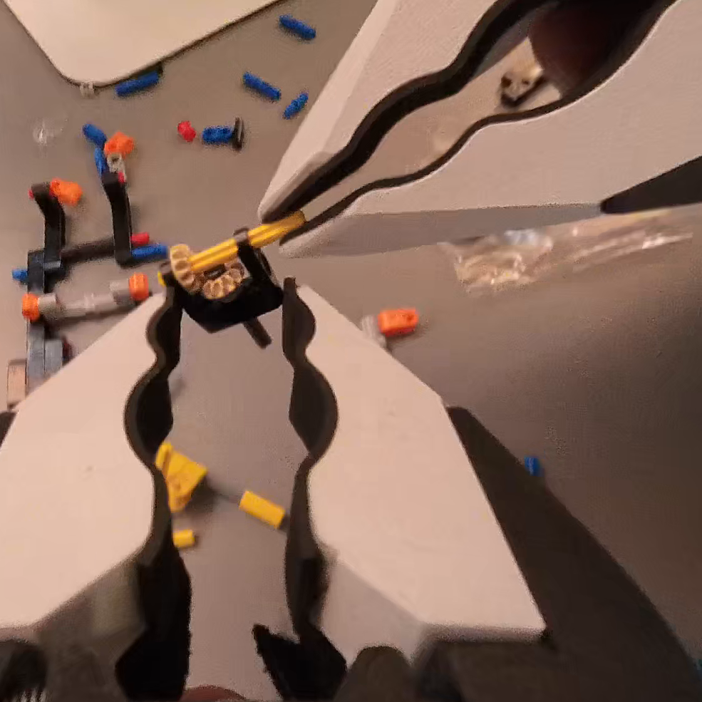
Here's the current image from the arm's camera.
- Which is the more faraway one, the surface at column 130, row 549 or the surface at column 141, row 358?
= surface at column 141, row 358
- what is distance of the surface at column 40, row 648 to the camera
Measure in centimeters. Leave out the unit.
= 5.6
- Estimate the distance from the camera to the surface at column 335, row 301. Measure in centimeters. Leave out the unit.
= 25.5
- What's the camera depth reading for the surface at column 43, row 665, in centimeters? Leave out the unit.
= 5.7
